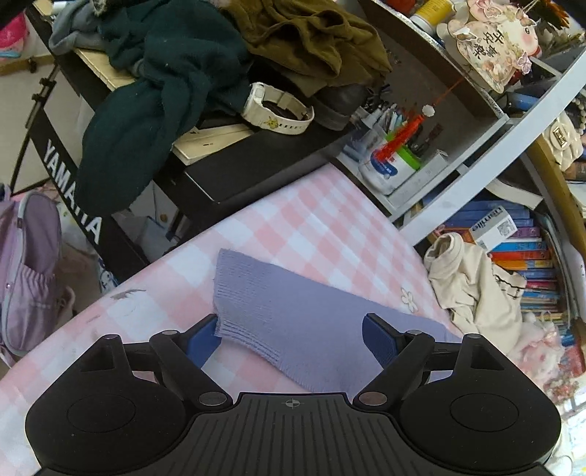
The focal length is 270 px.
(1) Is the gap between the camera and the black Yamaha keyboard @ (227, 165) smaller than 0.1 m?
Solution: No
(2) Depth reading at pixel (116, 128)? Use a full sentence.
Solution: The camera's distance to pixel (116, 128) comes out to 0.184 m.
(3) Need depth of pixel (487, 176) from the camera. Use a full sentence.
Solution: Pixel (487, 176) lies at roughly 0.349 m from the camera.
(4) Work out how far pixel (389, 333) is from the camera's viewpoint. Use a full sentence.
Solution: The range from the camera to pixel (389, 333) is 0.114 m.
